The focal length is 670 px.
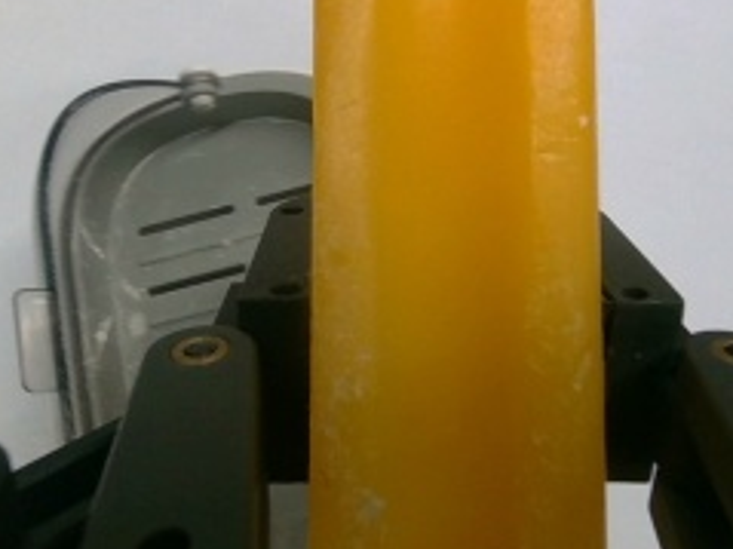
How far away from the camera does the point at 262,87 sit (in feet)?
0.552

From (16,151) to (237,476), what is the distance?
0.586 ft

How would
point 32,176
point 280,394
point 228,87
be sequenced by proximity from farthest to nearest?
point 32,176
point 228,87
point 280,394

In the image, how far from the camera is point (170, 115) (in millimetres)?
169

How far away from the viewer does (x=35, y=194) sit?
0.197 meters

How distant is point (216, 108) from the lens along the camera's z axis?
17.2 cm

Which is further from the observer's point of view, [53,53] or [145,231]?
[53,53]

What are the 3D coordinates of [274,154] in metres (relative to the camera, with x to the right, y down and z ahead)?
(-0.024, -0.032, 0.176)

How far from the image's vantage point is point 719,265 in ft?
0.773

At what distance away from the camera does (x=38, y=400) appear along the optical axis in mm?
184

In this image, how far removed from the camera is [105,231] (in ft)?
0.564

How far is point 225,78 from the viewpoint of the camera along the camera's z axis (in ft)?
0.552

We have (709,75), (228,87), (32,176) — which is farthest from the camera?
(709,75)

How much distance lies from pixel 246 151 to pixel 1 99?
8.7cm

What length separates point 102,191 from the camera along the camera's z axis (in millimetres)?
171

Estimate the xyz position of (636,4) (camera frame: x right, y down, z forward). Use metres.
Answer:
(0.108, -0.108, 0.261)

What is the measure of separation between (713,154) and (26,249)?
0.787 feet

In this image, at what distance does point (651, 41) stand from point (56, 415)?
24.7 centimetres

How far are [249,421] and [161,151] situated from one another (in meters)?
0.128

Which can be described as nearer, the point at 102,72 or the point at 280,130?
the point at 280,130

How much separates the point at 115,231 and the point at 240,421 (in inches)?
4.79

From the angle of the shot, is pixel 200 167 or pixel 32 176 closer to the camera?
pixel 200 167

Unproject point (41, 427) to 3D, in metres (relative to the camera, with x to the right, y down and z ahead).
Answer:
(-0.087, 0.041, 0.182)
